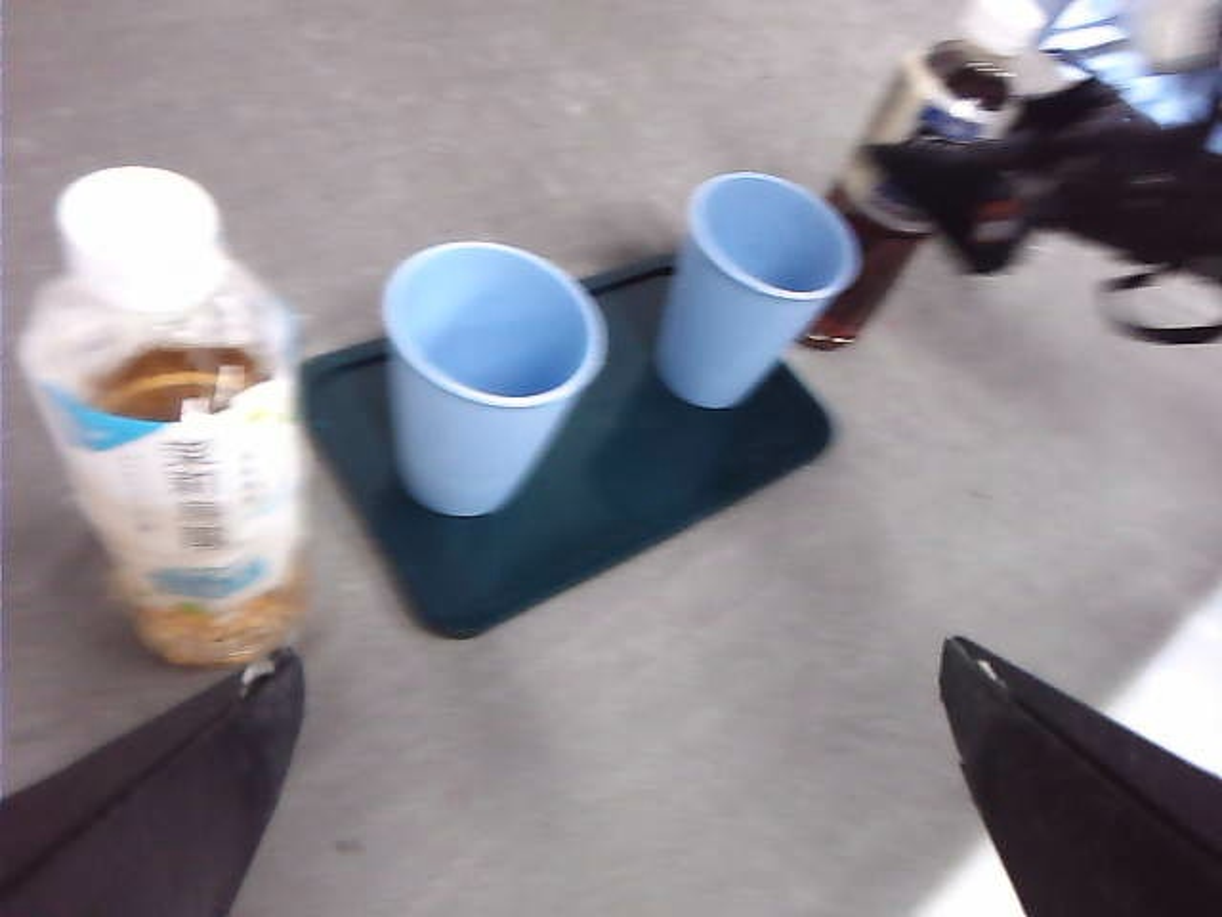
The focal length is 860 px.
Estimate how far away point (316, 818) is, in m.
0.330
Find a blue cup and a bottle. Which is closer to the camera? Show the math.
Blue cup: pixel (499, 339), depth ≈ 39.1 cm
Bottle: pixel (159, 362), depth ≈ 21.3 cm
Compare the depths: 21.3 < 39.1
Closer: bottle
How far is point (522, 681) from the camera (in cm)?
38.0
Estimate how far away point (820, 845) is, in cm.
37.6
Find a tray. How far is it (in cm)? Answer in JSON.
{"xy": [642, 463], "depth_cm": 45.7}
